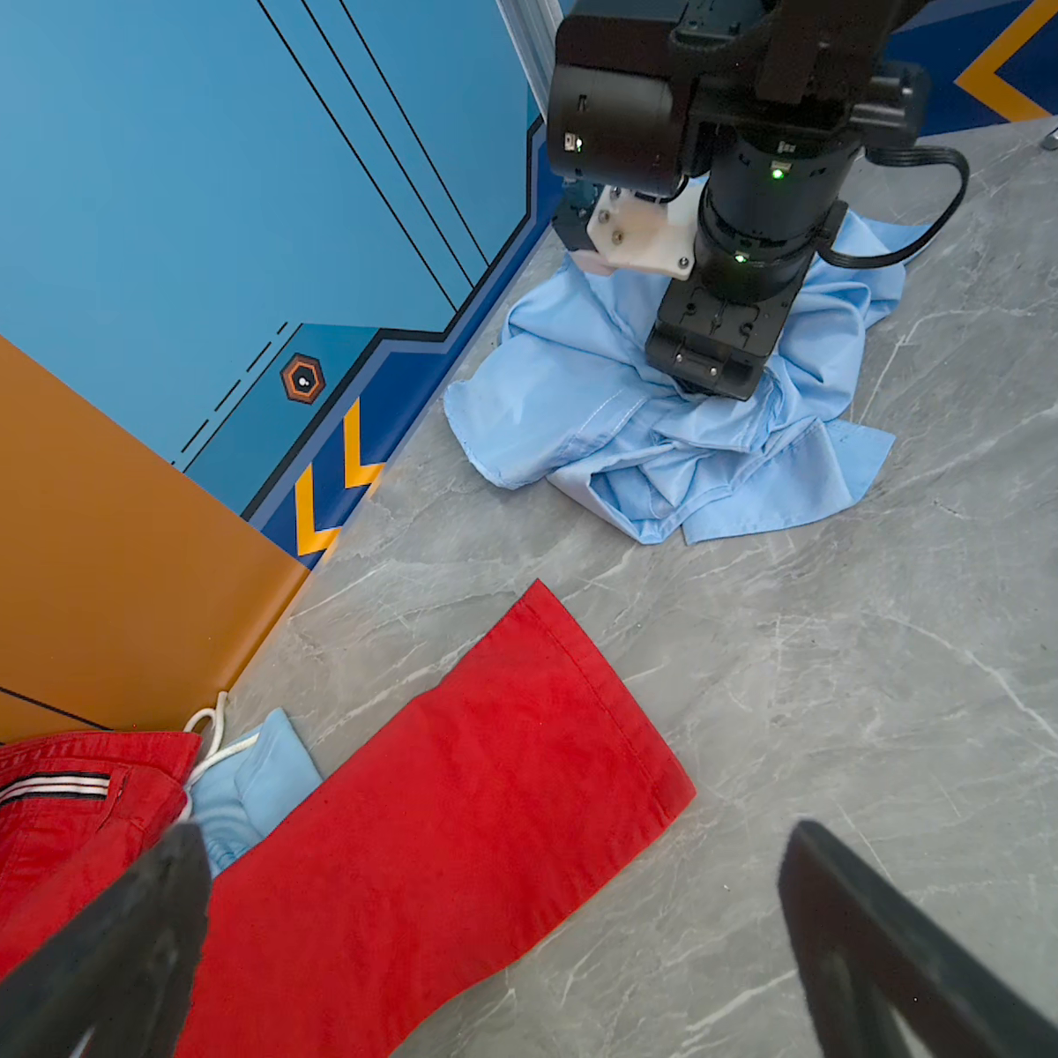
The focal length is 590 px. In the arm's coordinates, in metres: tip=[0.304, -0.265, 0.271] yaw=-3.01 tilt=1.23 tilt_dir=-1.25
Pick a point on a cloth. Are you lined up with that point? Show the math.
Cloth: pixel (516, 784)
Going straight down, the gripper lands at: (769, 994)
Offset right in the image ≈ -0.120 m
Offset up in the image ≈ 0.103 m
Image right, in the arm's axes = (cos(yaw), sin(yaw)) = (cos(-3.01), sin(-3.01)) = (-0.991, -0.131)
Image up, in the arm's axes = (-sin(yaw), cos(yaw)) = (0.131, -0.991)
Move = offset right × image right + offset up × image up = -0.120 × (-0.991, -0.131) + 0.103 × (0.131, -0.991) = (0.132, -0.086) m
New position = tip + move = (0.304, -0.265) + (0.132, -0.086) = (0.436, -0.351) m
Length of the move = √(0.132² + (-0.086)²) = 0.158 m
Lined up (within 0.02 m)? 0.158 ≥ 0.02, so no
